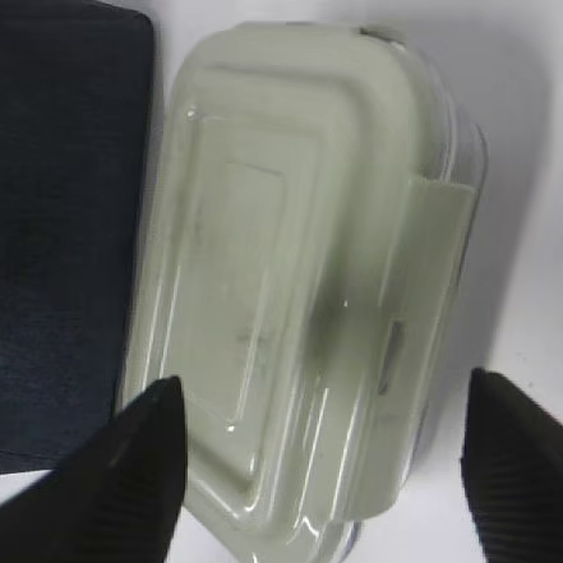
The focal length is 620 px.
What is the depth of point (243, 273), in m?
0.178
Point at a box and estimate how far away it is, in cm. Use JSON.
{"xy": [289, 281], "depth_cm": 16.4}
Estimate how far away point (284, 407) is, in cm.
16.5
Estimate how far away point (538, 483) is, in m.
0.085
